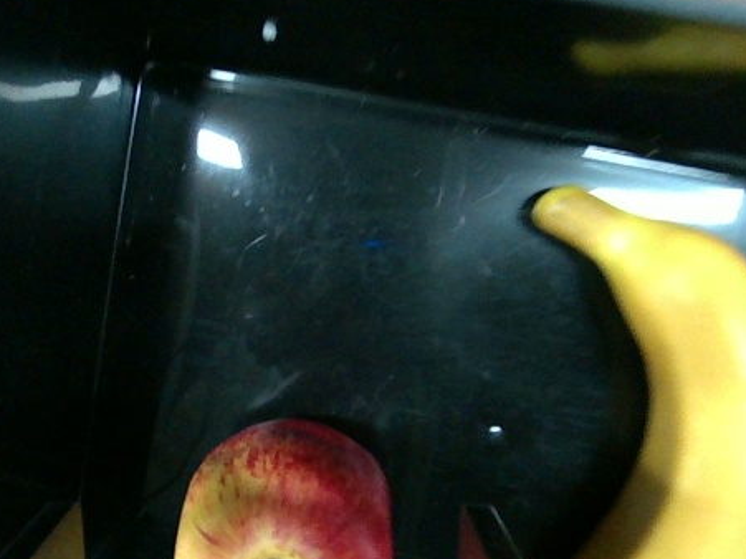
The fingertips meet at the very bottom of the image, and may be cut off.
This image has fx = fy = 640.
The banana at pixel (687,539) sits on which side of the fingers, left or right? Tell me briefly. Answer: Right, I think.
How far does the apple at pixel (285,544) sit from the gripper fingertips? Tell me briefly. Answer: About 1.1 cm from the apple at pixel (285,544).
Distance the end effector must still advance to come level with the banana at pixel (687,539)? Tell me briefly. Answer: It's 1.6 cm.
